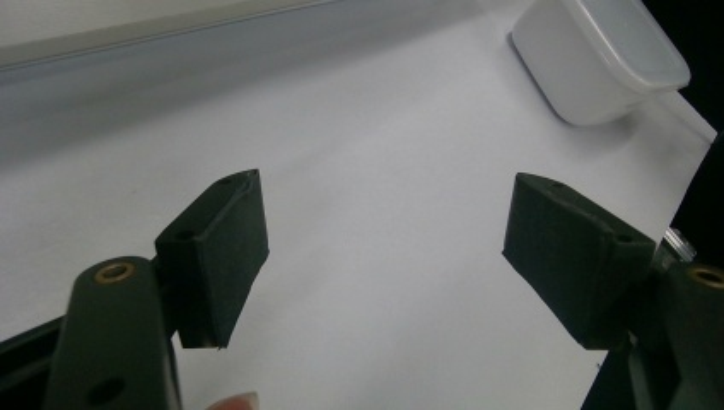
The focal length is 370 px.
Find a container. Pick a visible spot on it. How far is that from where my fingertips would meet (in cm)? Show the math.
Where the fingertips would meet: pixel (378, 189), depth ~ 10.8 cm
Container: pixel (601, 55), depth ~ 27.5 cm
Forward = object depth - fingertip depth = 27.5 - 10.8 = 16.7 cm
Right of the fingertips ~ 17.4 cm
Down from the fingertips ~ -10.7 cm
Straight-line distance = sqrt(forward**2 + right**2 + down**2) = sqrt(16.7**2 + 17.4**2 + (-10.7)**2) = 26.4 cm
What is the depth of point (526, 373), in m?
0.201
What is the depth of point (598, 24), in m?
0.274
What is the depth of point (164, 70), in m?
0.187
